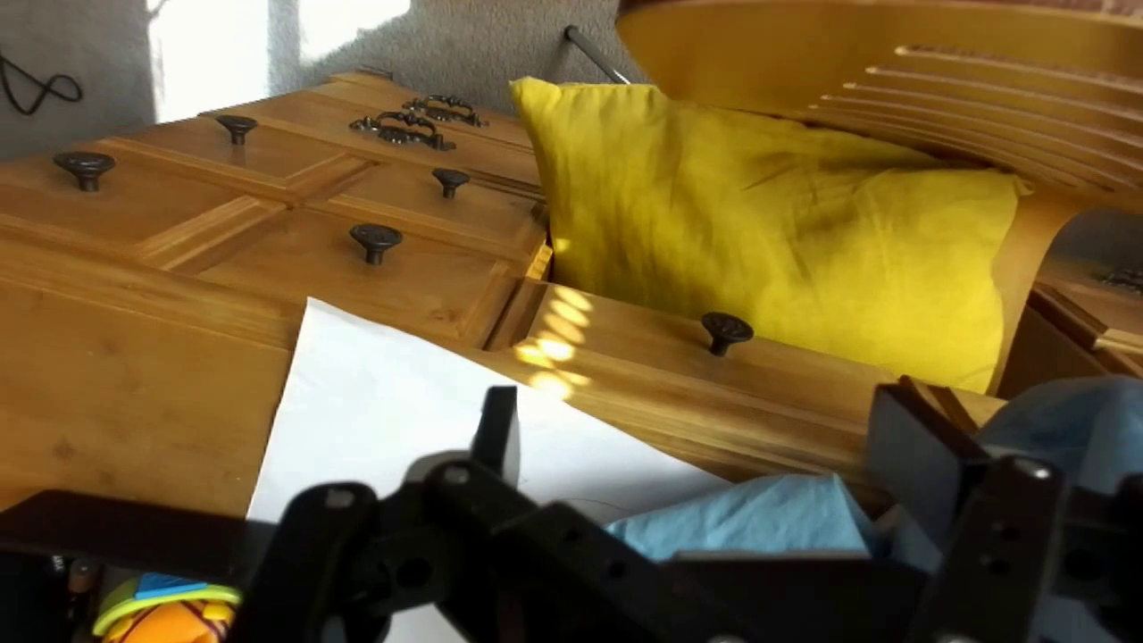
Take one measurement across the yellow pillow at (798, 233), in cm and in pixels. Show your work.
True size ≈ 35.6 cm
Edges: (538, 165), (992, 284)
Apparent size = √((992 − 538)² + (284 − 165)²) = 469 px
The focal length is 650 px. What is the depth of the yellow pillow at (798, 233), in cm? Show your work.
Depth = focal length × true size / apparent size = 650 × 35.6 / 469 = 49.3 cm
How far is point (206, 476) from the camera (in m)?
0.35
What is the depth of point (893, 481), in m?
0.15
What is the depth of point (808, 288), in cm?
48.5
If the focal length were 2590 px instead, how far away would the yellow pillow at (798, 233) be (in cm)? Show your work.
Depth = focal length × true size / apparent size = 2590 × 35.6 / 469 = 196.6 cm
